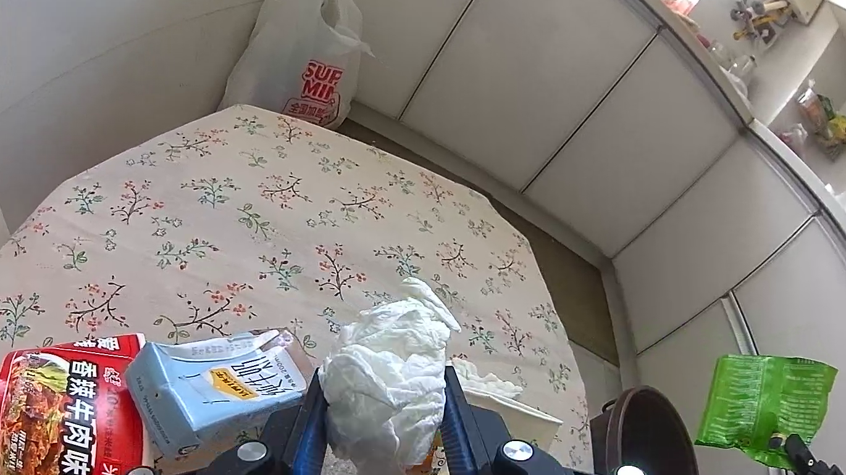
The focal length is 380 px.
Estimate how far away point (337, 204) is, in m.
0.393
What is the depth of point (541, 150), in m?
0.911
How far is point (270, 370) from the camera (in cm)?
22.4
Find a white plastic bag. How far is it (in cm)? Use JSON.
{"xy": [297, 66], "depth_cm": 66.8}
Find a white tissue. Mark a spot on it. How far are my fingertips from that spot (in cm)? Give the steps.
Where the fingertips would meet: pixel (384, 386), depth ≈ 13.1 cm
White tissue: pixel (383, 372), depth ≈ 9.6 cm
Ahead = object depth − fingertip depth = 9.6 − 13.1 = -3.5 cm
Right of the fingertips ≈ 0.0 cm
Down from the fingertips ≈ -1.3 cm
Distance = √(ahead² + right² + down²) = √((-3.5)² + 0.0² + (-1.3)²) = 3.7 cm
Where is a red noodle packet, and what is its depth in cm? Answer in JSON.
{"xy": [81, 456], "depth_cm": 11.7}
